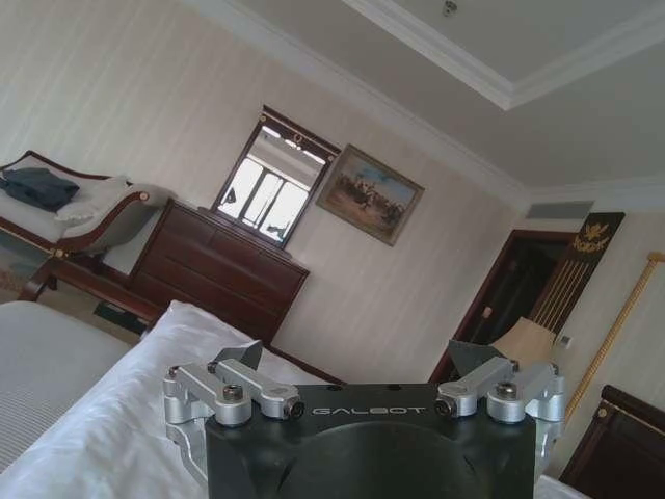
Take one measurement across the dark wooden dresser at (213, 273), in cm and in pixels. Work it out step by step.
Real size ~ 113.1 cm
Edge pixels: (149, 241), (287, 310)
Size in pixels = sqrt((287 - 149)**2 + (310 - 241)**2) = 154 px
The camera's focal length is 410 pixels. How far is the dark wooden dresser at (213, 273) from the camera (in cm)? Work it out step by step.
Distance from the camera = focal length * real size / size in pixels = 410 * 113.1 / 154 = 301.1 cm
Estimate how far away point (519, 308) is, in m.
3.53
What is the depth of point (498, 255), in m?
3.87
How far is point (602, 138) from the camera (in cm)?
250.0
